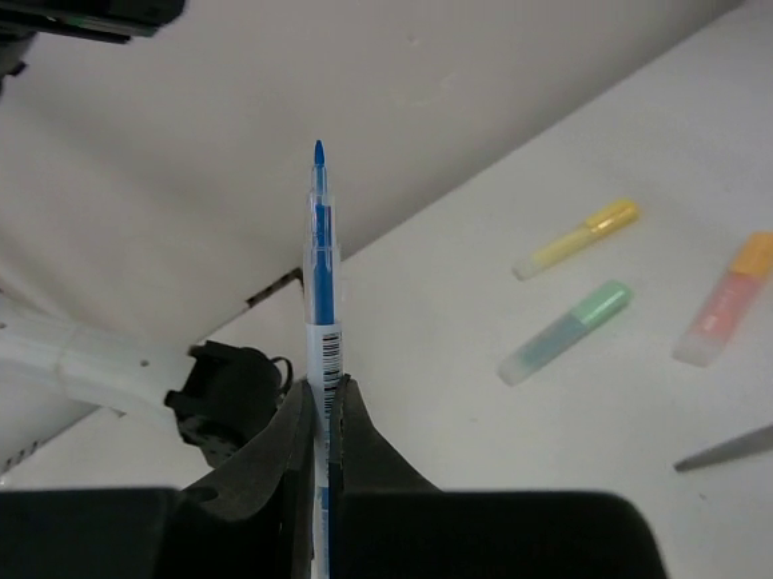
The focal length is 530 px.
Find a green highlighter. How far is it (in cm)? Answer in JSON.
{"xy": [610, 296], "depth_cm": 41.8}
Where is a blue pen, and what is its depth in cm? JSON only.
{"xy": [321, 243], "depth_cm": 13.3}
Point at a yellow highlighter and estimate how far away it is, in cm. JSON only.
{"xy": [622, 212], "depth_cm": 47.3}
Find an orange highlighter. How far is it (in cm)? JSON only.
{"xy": [700, 346], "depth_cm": 36.5}
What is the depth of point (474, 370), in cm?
46.3
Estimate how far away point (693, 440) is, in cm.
32.9
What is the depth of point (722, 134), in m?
0.484
